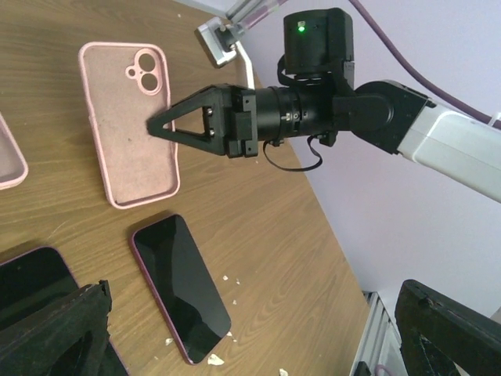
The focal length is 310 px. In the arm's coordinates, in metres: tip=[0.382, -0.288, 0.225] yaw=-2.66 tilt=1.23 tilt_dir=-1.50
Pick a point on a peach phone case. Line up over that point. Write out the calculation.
Peach phone case: at (138, 162)
Where the gripper would land: (28, 358)
Error right in the image ≈ 0.027 m
Error up in the image ≈ 0.172 m
Image right, in the arm's axes = (cos(yaw), sin(yaw)) = (cos(-2.66), sin(-2.66)) = (-0.886, -0.463)
Image up, in the arm's axes = (-sin(yaw), cos(yaw)) = (0.463, -0.886)
Move = error right × image right + error up × image up = 0.027 × (-0.886, -0.463) + 0.172 × (0.463, -0.886) = (0.056, -0.165) m
Target = tip + move = (0.382, -0.288) + (0.056, -0.165) = (0.438, -0.453) m
Distance to move = √(0.056² + (-0.165)²) = 0.174 m
Lined up to begin with (within 0.02 m)? 0.174 ≥ 0.02, so no
